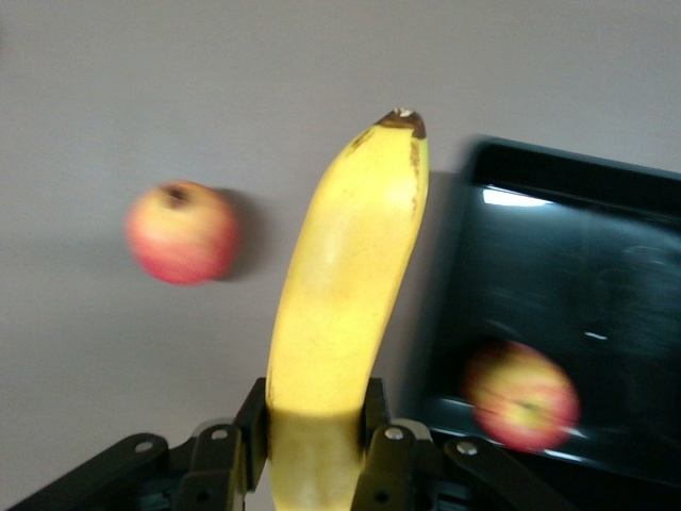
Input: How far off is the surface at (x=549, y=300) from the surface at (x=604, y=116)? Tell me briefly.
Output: Around 151 millimeters.
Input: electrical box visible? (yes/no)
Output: no
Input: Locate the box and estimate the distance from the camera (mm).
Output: (x=605, y=257), 330 millimeters
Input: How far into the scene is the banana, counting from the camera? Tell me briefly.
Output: Around 122 millimeters.
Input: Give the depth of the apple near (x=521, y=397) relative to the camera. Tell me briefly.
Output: Somewhere near 285 millimeters.
